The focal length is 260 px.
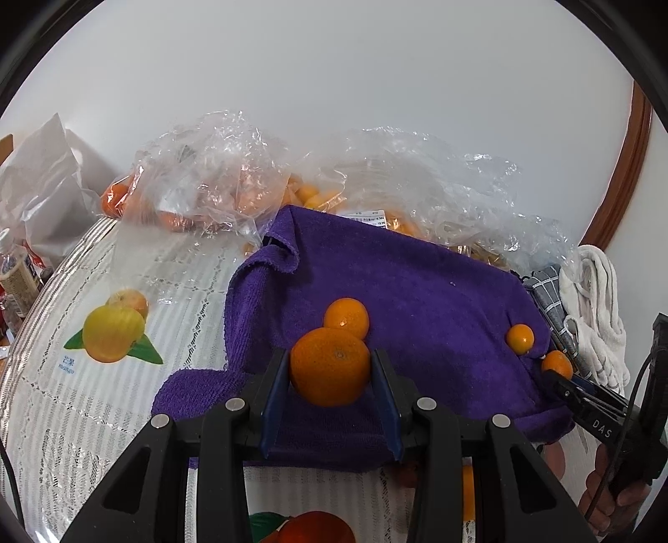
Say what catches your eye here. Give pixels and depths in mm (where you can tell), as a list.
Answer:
- white bag (46, 188)
- purple towel (418, 293): 253 mm
- tablecloth (105, 397)

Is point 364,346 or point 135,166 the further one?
point 135,166

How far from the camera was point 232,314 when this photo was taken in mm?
147

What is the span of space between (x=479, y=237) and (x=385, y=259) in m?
0.15

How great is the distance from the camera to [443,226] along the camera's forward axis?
28.6cm

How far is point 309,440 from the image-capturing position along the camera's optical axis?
10.2cm

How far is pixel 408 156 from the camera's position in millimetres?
290

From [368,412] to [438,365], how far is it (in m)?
0.08

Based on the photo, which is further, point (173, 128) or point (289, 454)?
point (173, 128)

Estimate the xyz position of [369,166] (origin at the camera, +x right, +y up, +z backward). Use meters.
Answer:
(0.045, 0.141, -0.269)

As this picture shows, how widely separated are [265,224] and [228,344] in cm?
11.9

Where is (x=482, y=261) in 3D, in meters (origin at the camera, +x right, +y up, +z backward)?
(0.197, 0.036, -0.288)

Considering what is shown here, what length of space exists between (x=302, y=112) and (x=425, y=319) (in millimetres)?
291

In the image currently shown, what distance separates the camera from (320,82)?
249 millimetres

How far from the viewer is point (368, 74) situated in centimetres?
24.2

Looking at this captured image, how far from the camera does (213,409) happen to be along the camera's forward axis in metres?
0.07

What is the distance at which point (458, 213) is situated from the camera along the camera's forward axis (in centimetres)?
29.9

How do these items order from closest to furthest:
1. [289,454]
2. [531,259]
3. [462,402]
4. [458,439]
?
[458,439]
[289,454]
[462,402]
[531,259]
